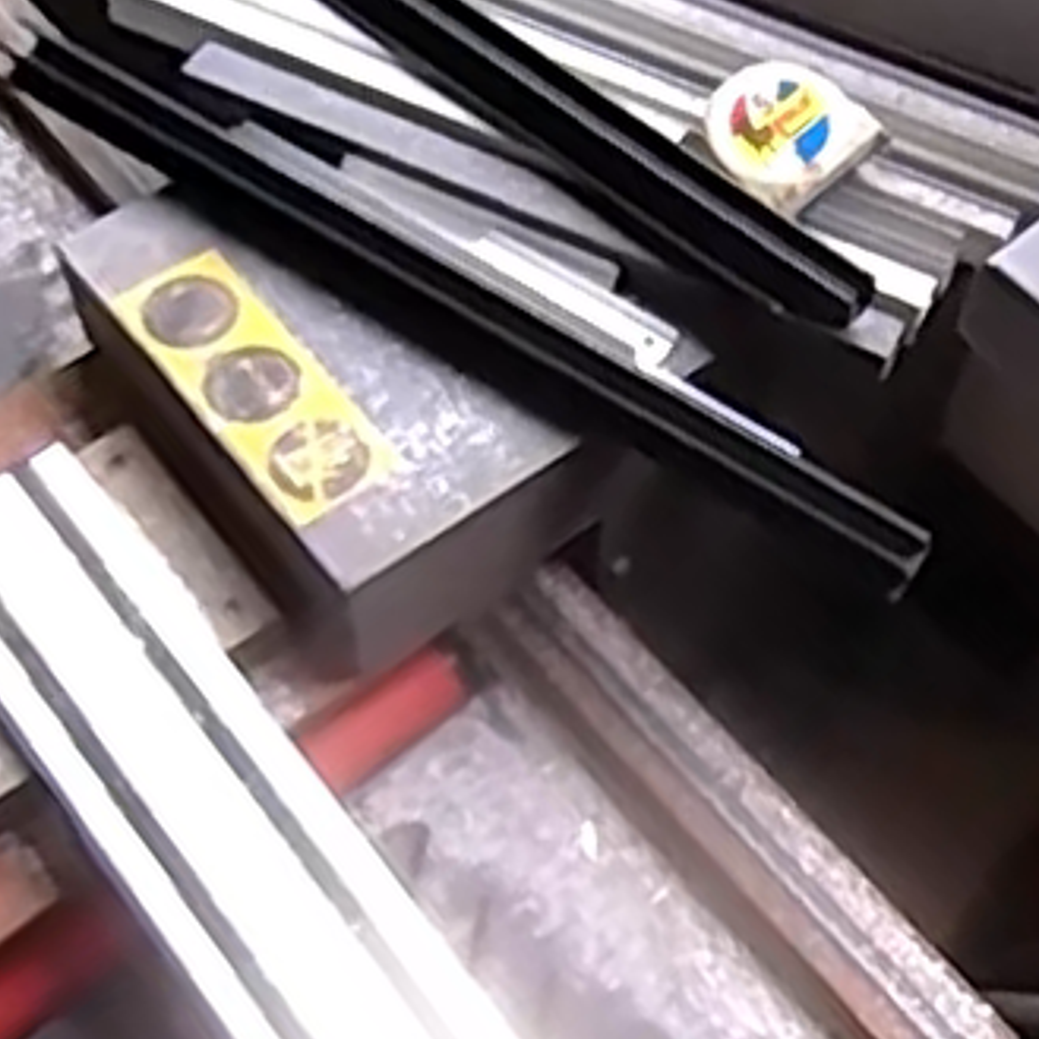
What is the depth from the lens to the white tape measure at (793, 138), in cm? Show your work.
Edges: (727, 78), (838, 180)
Real size parallel to the image plane ~ 6.8 cm
Size in the image = sqrt((838 - 727)**2 + (180 - 78)**2) = 151 px
Focal length ~ 1800 px
Distance from the camera = focal length * real size / size in the image = 1800 * 6.8 / 151 = 81.1 cm
